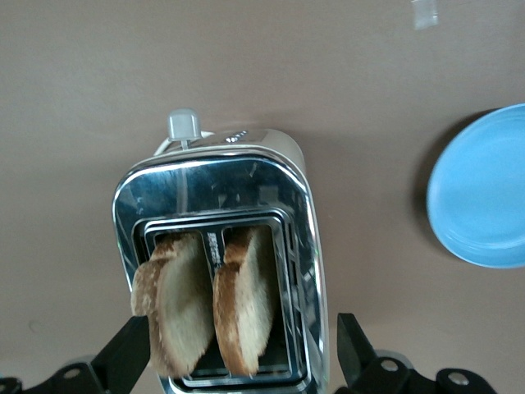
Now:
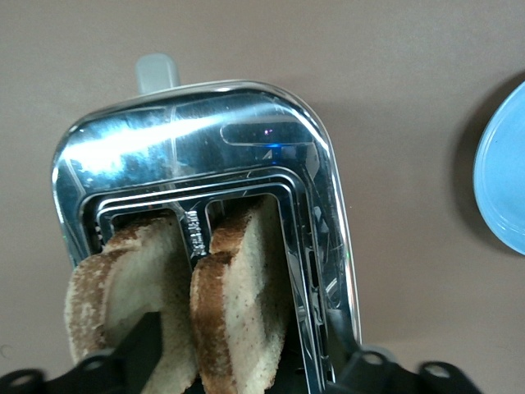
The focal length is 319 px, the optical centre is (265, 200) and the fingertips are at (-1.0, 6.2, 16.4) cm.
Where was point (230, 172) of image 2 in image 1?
[240, 209]
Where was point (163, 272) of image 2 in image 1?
[189, 272]
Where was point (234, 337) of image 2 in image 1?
[240, 319]
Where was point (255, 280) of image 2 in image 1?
[254, 280]
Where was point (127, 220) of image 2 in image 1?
[163, 235]
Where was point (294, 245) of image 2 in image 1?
[281, 258]
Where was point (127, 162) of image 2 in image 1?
[169, 199]
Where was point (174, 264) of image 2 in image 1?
[195, 266]
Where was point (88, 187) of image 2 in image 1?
[139, 214]
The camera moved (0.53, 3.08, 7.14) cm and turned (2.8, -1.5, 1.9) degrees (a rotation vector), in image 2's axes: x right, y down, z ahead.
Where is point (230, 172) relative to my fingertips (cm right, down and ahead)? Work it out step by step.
Same point in image 1: (240, 209)
Lens distortion: small
Without the rotation = (240, 209) rotated by (-2.8, 1.5, -1.9) degrees = (249, 225)
Shift in y = 225 − 172 = 53 px
Pixels from centre = 225 − 200 = 25 px
Depth = (focal length × move down − pixels from centre × move ahead) / shift = (319 × 3.08 − 25 × 7.14) / 53 = (982.52 − 178.5) / 53 = 804.02 / 53 = 15.2 cm
Right of the camera = (x − centre x) × depth / focal length = (230 − 265) × 15.2 / 319 = -1.7 cm
Down from the camera = (y − centre y) × depth / focal length = (172 − 200) × 15.2 / 319 = -1.3 cm
Offset = (right, down, depth) − fingertips = (-1.7, -1.3, 15.2) − (-1.0, 6.2, 16.4) = (-0.7, -7.5, -1.2) cm
Would closing now pinch that exact spot? no
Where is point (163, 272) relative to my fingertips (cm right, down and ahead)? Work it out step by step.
Same point in image 1: (189, 272)
Lens distortion: small
Without the rotation = (189, 272) rotated by (-2.8, 1.5, -1.9) degrees = (200, 290)
Shift in x = 200 − 163 = 37 px
Pixels from centre = 200 − 265 = -65 px
Depth = (focal length × move right − pixels from centre × move ahead) / shift = (319 × 0.53 − (-65) × 7.14) / 37 = (169.07 − (-464.1)) / 37 = 633.17 / 37 = 17.1 cm
Right of the camera = (x − centre x) × depth / focal length = (163 − 265) × 17.1 / 319 = -5.5 cm
Down from the camera = (y − centre y) × depth / focal length = (272 − 200) × 17.1 / 319 = 3.9 cm
Offset = (right, down, depth) − fingertips = (-5.5, 3.9, 17.1) − (-1.0, 6.2, 16.4) = (-4.5, -2.3, 0.7) cm
Would closing now pinch that exact spot? no
